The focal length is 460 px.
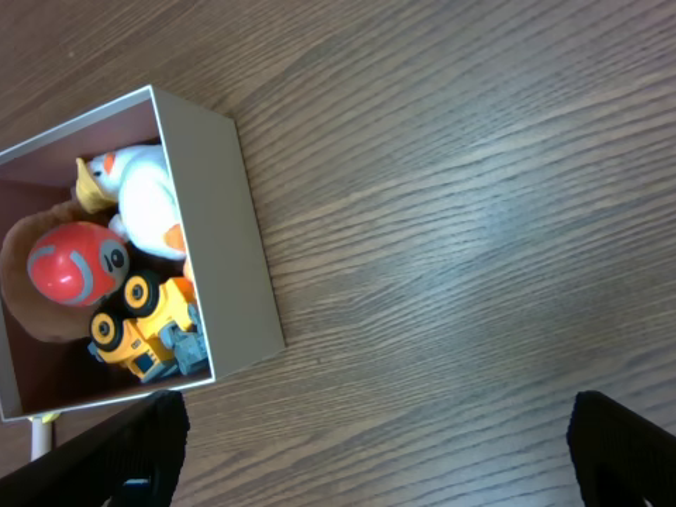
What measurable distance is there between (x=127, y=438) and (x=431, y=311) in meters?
0.267

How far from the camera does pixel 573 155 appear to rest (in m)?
0.288

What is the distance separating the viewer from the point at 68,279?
323 millimetres

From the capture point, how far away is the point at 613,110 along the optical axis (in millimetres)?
278

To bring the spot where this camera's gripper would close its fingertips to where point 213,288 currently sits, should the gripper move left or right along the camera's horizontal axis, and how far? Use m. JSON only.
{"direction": "left", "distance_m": 0.085}

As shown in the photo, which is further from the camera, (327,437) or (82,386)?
(82,386)

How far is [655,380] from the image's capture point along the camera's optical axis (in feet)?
0.892

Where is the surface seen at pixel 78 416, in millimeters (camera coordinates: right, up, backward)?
(-247, -156, -453)

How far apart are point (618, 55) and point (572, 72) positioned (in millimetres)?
29

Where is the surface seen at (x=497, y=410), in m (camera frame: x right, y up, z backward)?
(0.111, -0.109, -0.308)

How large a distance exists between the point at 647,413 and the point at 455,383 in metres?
0.121

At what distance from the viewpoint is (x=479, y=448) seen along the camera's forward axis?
12.35 inches

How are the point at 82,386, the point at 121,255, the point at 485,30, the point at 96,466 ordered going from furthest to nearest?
the point at 82,386
the point at 121,255
the point at 485,30
the point at 96,466

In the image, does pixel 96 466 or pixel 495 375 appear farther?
pixel 495 375

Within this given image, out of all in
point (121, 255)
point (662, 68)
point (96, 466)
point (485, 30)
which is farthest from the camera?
point (121, 255)

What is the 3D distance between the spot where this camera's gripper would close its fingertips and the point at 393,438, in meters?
0.265

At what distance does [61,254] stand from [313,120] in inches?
7.90

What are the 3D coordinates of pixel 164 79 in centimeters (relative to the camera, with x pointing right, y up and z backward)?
(-15.1, 15.3, -40.9)

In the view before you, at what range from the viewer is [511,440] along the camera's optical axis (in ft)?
1.002

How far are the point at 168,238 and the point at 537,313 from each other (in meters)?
0.257

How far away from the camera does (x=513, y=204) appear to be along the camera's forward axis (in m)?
0.302

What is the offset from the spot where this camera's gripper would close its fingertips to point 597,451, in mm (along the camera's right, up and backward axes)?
(40, -1, 16)

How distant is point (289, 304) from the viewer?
367 mm

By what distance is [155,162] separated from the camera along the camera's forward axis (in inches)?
12.82

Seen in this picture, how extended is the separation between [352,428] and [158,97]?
270 mm

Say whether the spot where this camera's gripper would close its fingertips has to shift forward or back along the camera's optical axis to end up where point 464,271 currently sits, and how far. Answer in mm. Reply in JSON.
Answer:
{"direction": "forward", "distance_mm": 221}
